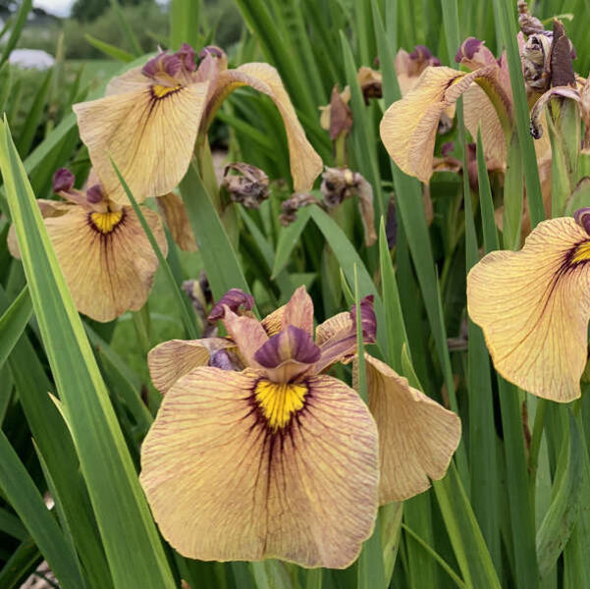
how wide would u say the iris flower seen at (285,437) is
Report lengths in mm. Roughly 100 mm.
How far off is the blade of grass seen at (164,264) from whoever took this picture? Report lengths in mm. Roughly 496 mm.
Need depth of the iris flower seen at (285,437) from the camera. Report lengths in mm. Roughly 379 mm.
